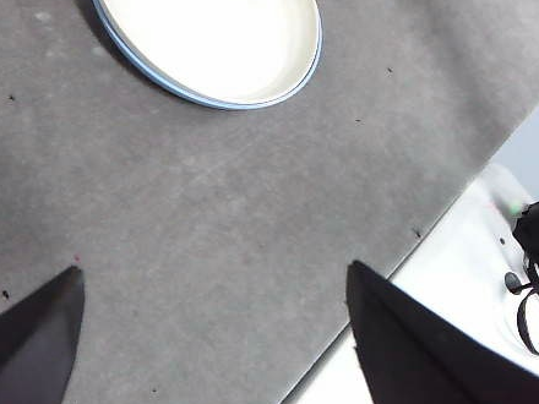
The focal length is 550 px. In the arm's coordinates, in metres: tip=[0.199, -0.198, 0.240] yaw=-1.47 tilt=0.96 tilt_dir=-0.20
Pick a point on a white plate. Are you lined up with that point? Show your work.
White plate: pixel (190, 1)
Going straight down, the gripper lands at: (58, 399)
Error right in the image ≈ 0.058 m
Error up in the image ≈ 0.295 m
Image right, in the arm's axes = (cos(yaw), sin(yaw)) = (cos(-1.47), sin(-1.47)) = (0.101, -0.995)
Image up, in the arm's axes = (-sin(yaw), cos(yaw)) = (0.995, 0.101)
Move = error right × image right + error up × image up = 0.058 × (0.101, -0.995) + 0.295 × (0.995, 0.101) = (0.299, -0.028) m
Goal = tip + move = (0.199, -0.198) + (0.299, -0.028) = (0.498, -0.226) m
Distance to move = √(0.299² + (-0.028)²) = 0.300 m
Lined up (within 0.02 m)? 0.300 ≥ 0.02, so no
